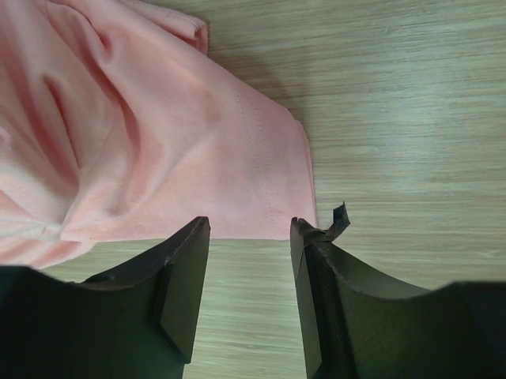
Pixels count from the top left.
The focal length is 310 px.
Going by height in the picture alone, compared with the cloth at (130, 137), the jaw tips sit lower.
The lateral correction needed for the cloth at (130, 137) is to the left.
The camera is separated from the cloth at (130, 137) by 0.17 m.
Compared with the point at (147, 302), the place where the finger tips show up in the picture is higher.
